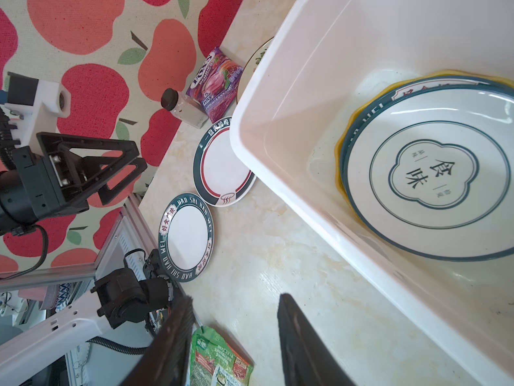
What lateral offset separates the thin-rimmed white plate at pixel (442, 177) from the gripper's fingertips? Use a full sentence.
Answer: To be in line with the thin-rimmed white plate at pixel (442, 177), the fingertips should slide 230 millimetres to the right.
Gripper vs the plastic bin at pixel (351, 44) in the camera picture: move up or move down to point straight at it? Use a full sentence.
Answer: As shown by the wrist cam, the gripper reaches the plastic bin in aim by moving up.
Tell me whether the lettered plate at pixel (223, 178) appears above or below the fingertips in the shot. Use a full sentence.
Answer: The lettered plate at pixel (223, 178) appears above the fingertips in the shot.
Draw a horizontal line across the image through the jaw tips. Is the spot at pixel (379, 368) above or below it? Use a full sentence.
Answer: In the image, the spot at pixel (379, 368) is below the jaw tips.
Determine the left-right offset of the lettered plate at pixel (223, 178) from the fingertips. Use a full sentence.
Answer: To be in line with the lettered plate at pixel (223, 178), the fingertips should slide 22 millimetres to the left.
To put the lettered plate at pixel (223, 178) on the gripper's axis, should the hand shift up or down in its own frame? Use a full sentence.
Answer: In the end effector's frame, pointing straight at the lettered plate at pixel (223, 178) requires the gripper to move down.
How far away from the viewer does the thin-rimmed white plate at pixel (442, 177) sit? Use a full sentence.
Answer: The picture puts the thin-rimmed white plate at pixel (442, 177) at a depth of 240 millimetres.
